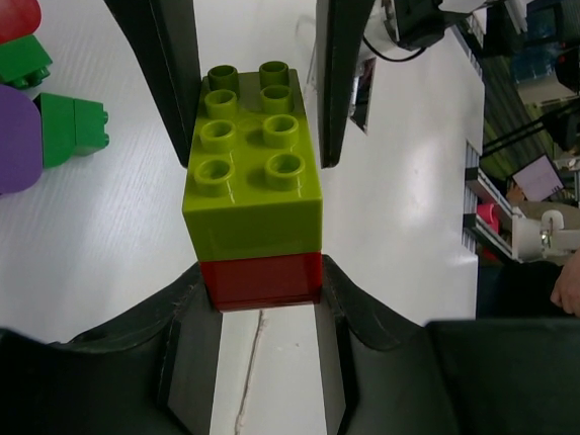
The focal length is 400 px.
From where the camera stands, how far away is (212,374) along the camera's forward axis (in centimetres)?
12.0

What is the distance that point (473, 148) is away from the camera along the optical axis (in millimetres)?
909

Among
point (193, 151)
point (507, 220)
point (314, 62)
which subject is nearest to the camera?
point (193, 151)

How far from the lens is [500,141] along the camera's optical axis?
3.306 m

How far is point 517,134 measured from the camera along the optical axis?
10.437ft

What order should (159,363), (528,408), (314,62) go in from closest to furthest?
1. (528,408)
2. (159,363)
3. (314,62)

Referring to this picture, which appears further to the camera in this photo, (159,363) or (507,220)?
(507,220)

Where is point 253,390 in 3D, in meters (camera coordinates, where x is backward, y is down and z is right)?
(-0.380, 0.166, -0.035)

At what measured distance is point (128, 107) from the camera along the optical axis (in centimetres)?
31.1

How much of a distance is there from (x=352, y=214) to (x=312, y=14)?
0.261m

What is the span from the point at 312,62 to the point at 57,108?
326 millimetres

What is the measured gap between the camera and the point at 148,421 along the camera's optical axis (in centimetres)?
6.6

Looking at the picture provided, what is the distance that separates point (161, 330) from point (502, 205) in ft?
3.386

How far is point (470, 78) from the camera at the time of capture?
0.933 metres

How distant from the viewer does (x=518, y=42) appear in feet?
4.942

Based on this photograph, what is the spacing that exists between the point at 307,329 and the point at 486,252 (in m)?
0.704

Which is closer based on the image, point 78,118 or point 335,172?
point 78,118

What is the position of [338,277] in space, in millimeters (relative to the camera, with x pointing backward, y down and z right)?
(-117, 18, 14)

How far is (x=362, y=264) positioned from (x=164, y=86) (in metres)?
0.459

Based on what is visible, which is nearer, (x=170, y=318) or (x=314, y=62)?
(x=170, y=318)

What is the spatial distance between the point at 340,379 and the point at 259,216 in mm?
39

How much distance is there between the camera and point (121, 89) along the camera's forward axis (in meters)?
0.309

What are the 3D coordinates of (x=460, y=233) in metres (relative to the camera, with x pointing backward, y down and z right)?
(-0.802, 0.032, 0.344)
